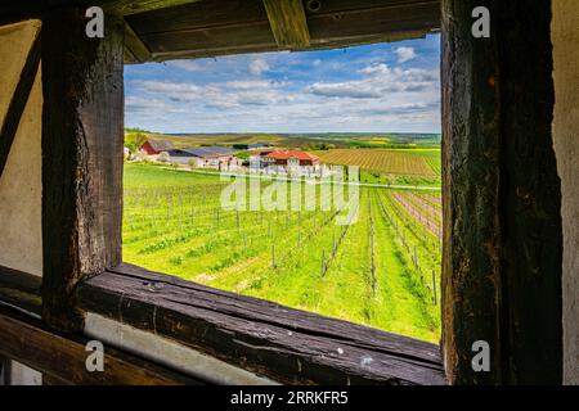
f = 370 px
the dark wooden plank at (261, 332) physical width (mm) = 187
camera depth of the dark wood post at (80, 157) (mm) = 1152
